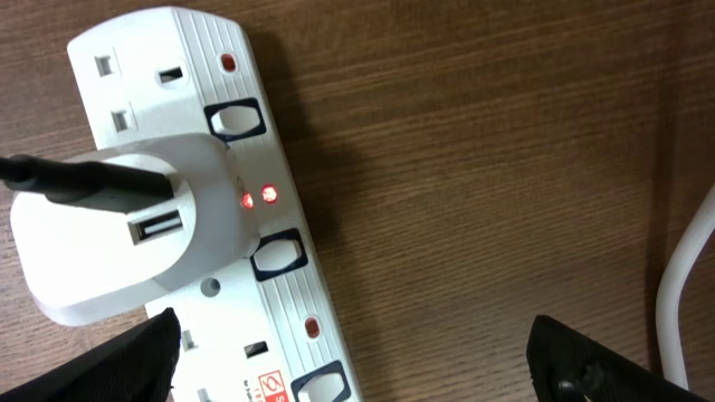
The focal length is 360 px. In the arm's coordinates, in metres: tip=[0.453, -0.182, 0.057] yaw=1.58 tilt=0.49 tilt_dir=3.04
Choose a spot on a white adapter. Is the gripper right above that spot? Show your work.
White adapter: pixel (113, 239)
Where the gripper would land: (345, 287)
Error right in the image: about -0.068 m
Error up in the image: about 0.024 m
Image right, in the arm's axes = (cos(yaw), sin(yaw)) = (cos(1.58), sin(1.58)) = (-0.009, 1.000)
Image up, in the arm's axes = (-sin(yaw), cos(yaw)) = (-1.000, -0.009)
Move = error right * image right + error up * image up = -0.068 * (-0.009, 1.000) + 0.024 * (-1.000, -0.009) = (-0.023, -0.068) m
Target = tip + move = (0.453, -0.182) + (-0.023, -0.068) = (0.430, -0.250) m
Distance to move = sqrt((-0.023)^2 + (-0.068)^2) = 0.072 m
Lined up (within 0.02 m)? 0.072 >= 0.02, so no
